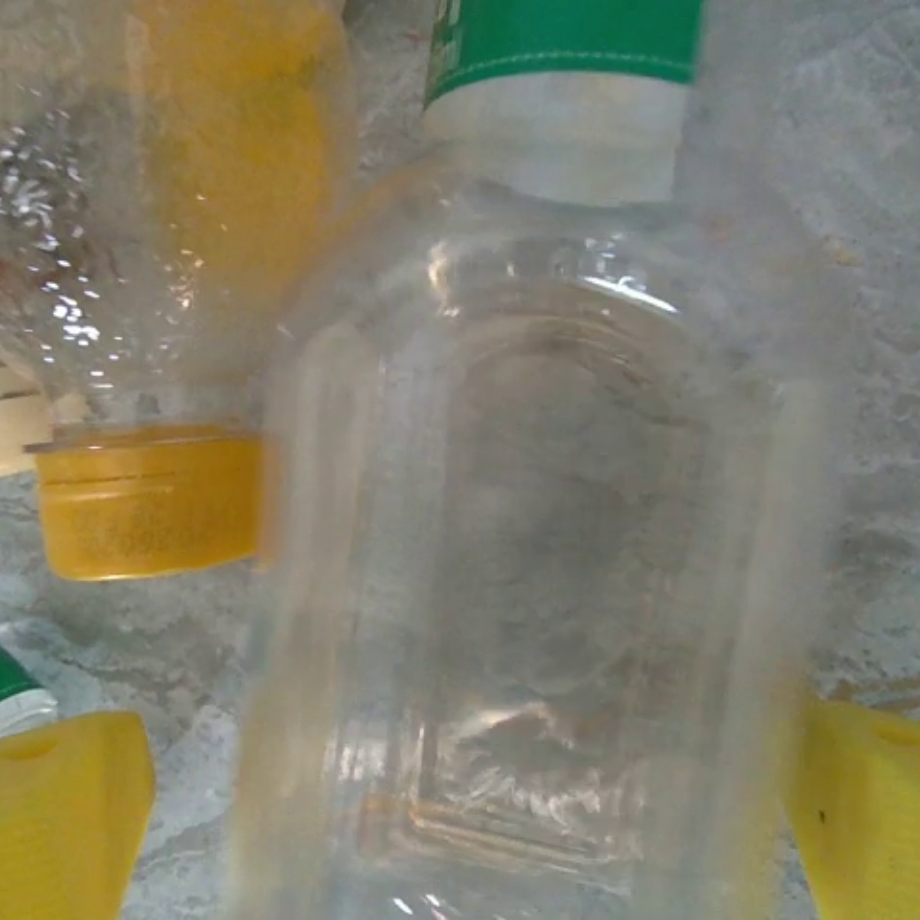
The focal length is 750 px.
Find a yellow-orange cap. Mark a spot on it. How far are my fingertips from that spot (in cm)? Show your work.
Where the fingertips would meet: pixel (465, 744), depth ≈ 9.3 cm
Yellow-orange cap: pixel (144, 503), depth ≈ 9.4 cm
Forward = object depth - fingertip depth = 9.4 - 9.3 = 0.1 cm
Right of the fingertips ≈ -4.0 cm
Down from the fingertips ≈ -3.0 cm
Straight-line distance = √(forward² + right² + down²) = √(0.1² + (-4.0)² + (-3.0)²) = 5.0 cm
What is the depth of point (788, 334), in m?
0.111
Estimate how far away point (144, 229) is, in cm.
9.1
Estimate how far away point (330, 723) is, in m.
0.136
